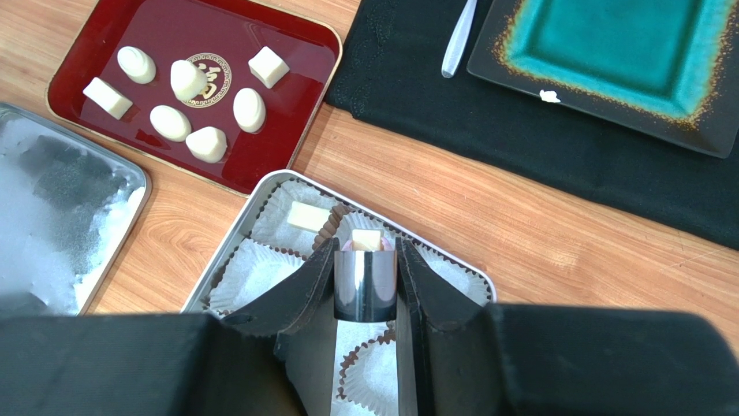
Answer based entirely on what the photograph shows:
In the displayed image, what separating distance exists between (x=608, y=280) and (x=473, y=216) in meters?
0.12

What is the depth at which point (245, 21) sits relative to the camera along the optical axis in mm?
351

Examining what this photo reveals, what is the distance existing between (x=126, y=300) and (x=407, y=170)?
0.26 meters

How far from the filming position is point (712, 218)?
282 mm

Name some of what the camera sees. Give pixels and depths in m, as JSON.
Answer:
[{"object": "red tray", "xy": [173, 35], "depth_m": 0.353}, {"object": "paper cup", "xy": [256, 268], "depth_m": 0.292}]

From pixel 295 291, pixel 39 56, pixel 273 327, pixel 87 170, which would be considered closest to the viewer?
pixel 273 327

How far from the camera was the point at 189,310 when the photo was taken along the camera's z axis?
0.852 ft

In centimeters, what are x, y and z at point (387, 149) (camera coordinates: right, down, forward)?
(1.9, -4.9, 32.1)

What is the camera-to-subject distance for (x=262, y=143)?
32.6 cm

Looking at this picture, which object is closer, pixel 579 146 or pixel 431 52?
pixel 579 146

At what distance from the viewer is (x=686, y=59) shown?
11.90 inches

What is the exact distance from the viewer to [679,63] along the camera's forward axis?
302mm

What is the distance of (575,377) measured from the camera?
0.101 feet

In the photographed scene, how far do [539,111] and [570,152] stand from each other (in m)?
0.04

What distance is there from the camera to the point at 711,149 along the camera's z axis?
279mm

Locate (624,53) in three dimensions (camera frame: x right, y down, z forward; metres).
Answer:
(0.217, -0.128, 0.308)

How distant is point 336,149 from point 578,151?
199mm

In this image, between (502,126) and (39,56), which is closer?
(502,126)
